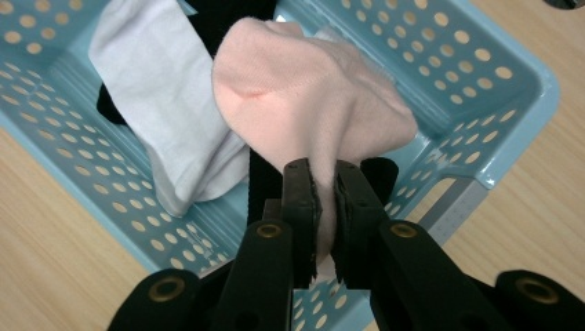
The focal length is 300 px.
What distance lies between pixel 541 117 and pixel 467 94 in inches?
2.19

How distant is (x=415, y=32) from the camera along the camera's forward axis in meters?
0.188

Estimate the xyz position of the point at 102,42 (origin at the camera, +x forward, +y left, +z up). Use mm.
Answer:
(233, 148, 98)

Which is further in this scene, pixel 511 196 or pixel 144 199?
pixel 511 196

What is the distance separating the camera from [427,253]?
6.3cm

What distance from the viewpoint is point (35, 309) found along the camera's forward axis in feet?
0.773

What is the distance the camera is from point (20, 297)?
23.6cm

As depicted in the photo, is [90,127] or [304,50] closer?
[304,50]

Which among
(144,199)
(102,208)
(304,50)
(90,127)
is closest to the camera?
(304,50)

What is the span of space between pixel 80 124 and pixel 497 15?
1.072ft

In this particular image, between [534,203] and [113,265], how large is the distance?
0.330m

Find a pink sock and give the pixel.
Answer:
(304, 88)

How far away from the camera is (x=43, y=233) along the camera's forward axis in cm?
23.8

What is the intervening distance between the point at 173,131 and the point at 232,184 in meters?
0.057

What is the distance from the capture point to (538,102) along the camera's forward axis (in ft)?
0.486

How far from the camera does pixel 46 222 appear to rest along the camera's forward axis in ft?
0.781

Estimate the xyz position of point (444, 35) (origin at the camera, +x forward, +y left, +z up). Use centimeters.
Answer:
(17.3, -9.0, 7.7)

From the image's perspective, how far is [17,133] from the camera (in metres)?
0.155
